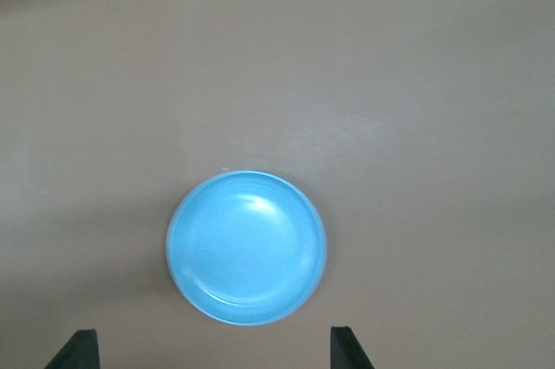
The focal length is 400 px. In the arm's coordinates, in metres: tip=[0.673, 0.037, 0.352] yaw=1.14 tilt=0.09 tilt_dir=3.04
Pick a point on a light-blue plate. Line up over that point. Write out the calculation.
Light-blue plate: at (245, 243)
Spot straight below the gripper: (238, 228)
Gap right in the picture ≈ 0.010 m
Gap up in the picture ≈ -0.020 m
Picture right, in the arm's axes = (cos(yaw), sin(yaw)) = (cos(1.14), sin(1.14)) = (0.418, 0.909)
Picture up, in the arm's axes = (-sin(yaw), cos(yaw)) = (-0.909, 0.418)
Move = gap right · picture right + gap up · picture up = 0.010 · (0.418, 0.909) + (-0.020) · (-0.909, 0.418) = (0.022, 0.001) m
Goal = tip + move = (0.673, 0.037) + (0.022, 0.001) = (0.695, 0.038) m
Distance to move = √(0.022² + 0.001²) = 0.022 m
Already lined up (within 0.02 m)? 0.022 ≥ 0.02, so no
